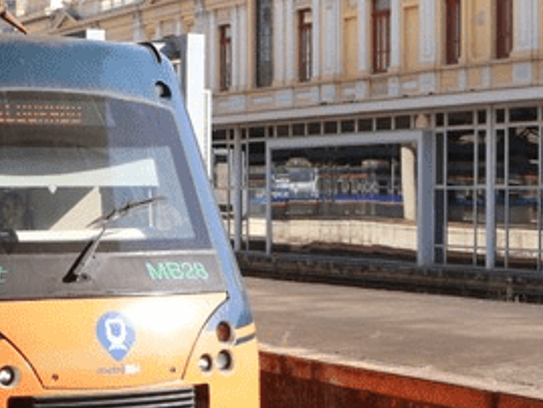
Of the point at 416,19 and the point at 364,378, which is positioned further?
the point at 416,19

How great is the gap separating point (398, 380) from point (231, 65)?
35.3 m

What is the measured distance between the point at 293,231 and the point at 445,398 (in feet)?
66.2

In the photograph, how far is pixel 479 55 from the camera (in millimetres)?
38413

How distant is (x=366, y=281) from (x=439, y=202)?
5.92 ft

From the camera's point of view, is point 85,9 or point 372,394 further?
point 85,9

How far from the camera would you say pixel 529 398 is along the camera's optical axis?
10623 mm

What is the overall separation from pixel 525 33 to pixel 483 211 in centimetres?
1049

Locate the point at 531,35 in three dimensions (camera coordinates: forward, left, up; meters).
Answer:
(36.88, -5.52, 3.57)

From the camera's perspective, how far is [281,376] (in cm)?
1336

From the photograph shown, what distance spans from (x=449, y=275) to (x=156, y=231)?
60.0 ft

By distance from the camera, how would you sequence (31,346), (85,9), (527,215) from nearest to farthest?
(31,346) < (527,215) < (85,9)

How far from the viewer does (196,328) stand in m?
8.50

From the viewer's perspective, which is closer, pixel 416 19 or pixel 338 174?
pixel 338 174

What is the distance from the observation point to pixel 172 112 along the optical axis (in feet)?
30.0

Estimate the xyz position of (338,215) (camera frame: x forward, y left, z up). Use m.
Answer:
(30.29, -1.16, -0.20)

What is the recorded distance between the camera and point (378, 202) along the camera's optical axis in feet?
96.3

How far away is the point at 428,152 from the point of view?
1117 inches

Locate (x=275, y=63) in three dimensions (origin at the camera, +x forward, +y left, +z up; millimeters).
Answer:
(44706, -101, 3614)

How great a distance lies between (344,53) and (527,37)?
255 inches

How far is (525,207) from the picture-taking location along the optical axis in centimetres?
2637

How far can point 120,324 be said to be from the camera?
832 cm

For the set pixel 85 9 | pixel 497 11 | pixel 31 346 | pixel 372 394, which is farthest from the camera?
pixel 85 9
